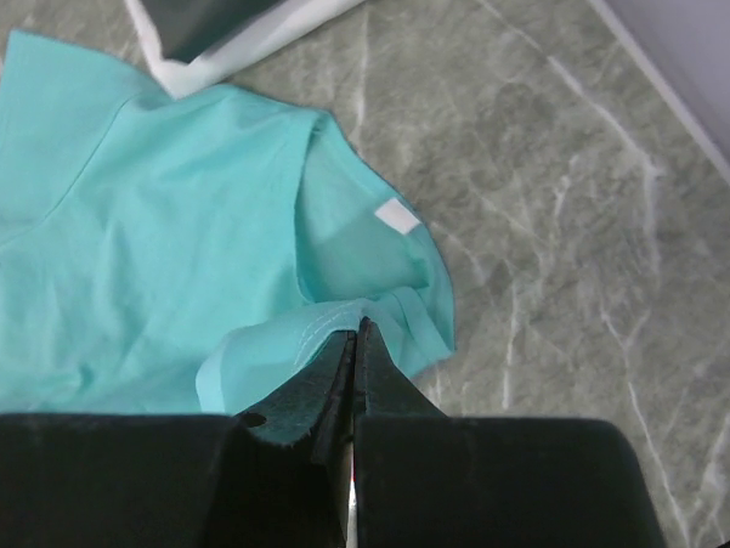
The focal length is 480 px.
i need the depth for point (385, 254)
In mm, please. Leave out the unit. 320
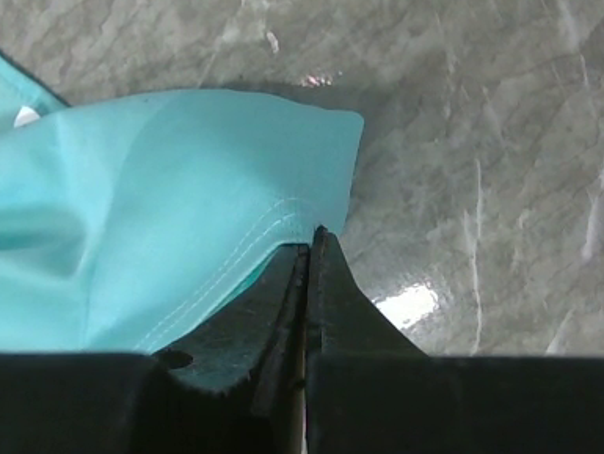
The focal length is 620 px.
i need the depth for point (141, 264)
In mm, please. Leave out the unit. 304
